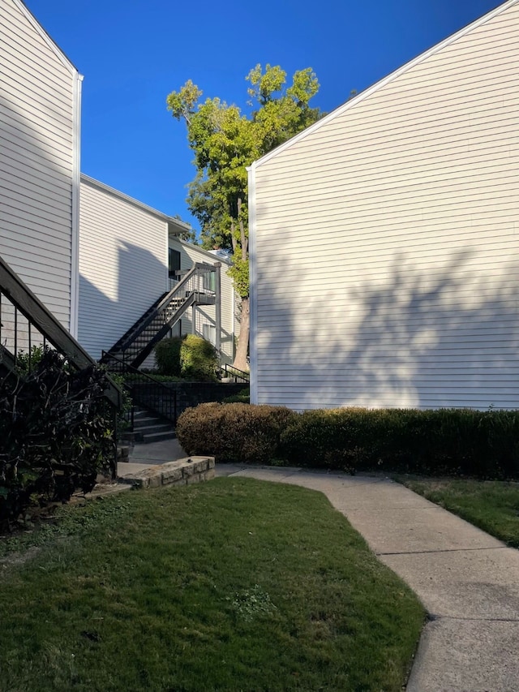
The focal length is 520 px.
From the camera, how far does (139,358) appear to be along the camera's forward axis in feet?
53.4

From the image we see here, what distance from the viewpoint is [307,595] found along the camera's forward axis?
10.8ft

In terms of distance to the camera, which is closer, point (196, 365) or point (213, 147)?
point (196, 365)

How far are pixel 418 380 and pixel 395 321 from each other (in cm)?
118

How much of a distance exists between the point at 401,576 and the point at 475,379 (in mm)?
6099

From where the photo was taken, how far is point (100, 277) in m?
16.3

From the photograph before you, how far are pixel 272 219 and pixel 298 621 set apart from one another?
938 centimetres

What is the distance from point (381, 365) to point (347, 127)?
191 inches

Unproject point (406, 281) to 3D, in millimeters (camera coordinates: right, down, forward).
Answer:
(2783, -1226, 9914)

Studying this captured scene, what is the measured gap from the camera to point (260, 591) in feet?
10.8

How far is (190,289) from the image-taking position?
67.0 ft

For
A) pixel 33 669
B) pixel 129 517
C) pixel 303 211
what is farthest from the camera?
pixel 303 211

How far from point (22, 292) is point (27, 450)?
4.67 feet

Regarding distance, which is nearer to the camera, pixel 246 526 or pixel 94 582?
pixel 94 582

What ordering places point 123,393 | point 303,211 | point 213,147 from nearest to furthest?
point 123,393 < point 303,211 < point 213,147

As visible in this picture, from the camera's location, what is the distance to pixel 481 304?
9.24 metres

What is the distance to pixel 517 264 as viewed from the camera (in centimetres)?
905

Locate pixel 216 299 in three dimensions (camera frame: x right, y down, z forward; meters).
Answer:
(-1.72, -1.86, 21.12)

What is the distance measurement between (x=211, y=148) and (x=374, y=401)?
1677cm

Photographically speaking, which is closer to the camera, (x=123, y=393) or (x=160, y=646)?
(x=160, y=646)

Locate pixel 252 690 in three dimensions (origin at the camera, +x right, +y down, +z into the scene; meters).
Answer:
(-0.03, 1.53, 2.32)

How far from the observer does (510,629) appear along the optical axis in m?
3.08

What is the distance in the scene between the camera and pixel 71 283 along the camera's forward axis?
355 inches
